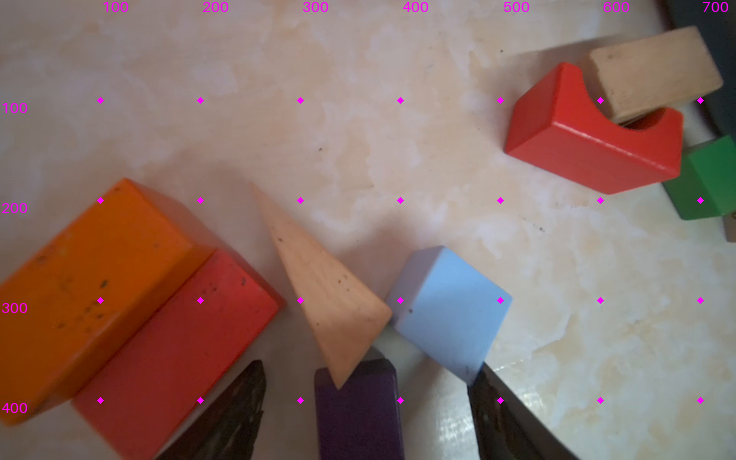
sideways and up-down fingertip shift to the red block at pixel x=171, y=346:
Left 6.0 cm, up 1.9 cm
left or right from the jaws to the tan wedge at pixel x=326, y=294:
Left
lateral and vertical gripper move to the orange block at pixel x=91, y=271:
Left 7.6 cm, up 4.5 cm
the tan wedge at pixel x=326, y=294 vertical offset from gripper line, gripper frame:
Up 3.5 cm
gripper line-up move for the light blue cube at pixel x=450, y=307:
Right 2.7 cm, up 2.9 cm
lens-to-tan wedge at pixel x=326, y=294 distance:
7.7 cm
